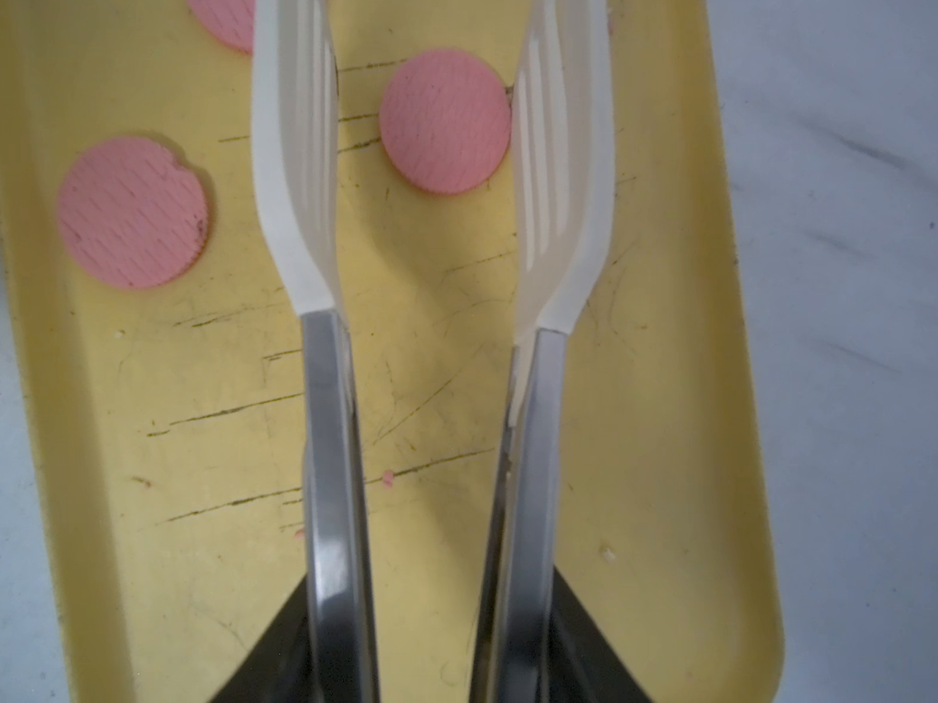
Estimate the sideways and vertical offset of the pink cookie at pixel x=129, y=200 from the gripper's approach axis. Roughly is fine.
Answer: left 9 cm, then up 7 cm
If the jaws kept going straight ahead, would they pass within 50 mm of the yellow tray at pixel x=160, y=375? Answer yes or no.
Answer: no
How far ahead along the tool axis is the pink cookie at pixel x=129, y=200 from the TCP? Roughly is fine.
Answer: approx. 6 cm
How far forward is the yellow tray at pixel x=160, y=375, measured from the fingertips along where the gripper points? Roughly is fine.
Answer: approx. 4 cm
